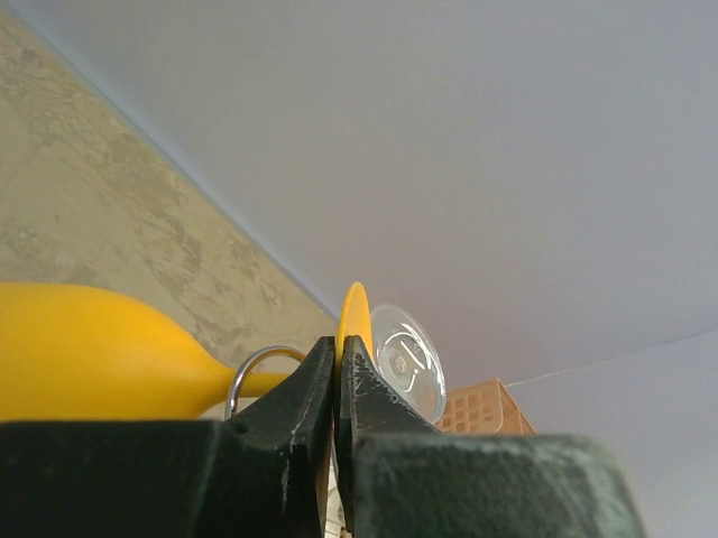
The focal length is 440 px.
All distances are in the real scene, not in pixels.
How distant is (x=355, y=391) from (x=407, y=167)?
1.887 ft

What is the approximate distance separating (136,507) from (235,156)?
26.25 inches

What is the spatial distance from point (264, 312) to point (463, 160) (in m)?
0.375

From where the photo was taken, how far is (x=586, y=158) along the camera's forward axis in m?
0.606

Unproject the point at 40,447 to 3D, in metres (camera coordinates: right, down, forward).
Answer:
(-0.024, 0.013, 0.032)

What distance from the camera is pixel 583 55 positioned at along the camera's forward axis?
517 millimetres

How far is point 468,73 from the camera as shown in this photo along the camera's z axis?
0.542 metres

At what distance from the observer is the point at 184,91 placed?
0.580m

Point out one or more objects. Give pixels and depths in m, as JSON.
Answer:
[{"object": "orange bowl", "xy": [90, 353], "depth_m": 0.152}]

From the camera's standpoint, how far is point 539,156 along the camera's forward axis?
609mm

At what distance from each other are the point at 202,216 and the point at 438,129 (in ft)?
1.183

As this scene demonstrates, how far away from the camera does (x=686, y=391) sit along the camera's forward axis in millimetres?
792

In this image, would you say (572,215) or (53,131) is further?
(572,215)

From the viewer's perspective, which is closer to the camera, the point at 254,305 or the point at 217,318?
the point at 217,318

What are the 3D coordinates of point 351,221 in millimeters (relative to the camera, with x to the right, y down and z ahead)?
(-21, -84, 711)

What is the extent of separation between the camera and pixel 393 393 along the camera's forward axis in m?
0.094

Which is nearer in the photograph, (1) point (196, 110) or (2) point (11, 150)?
(2) point (11, 150)

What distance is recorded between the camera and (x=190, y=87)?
0.578m
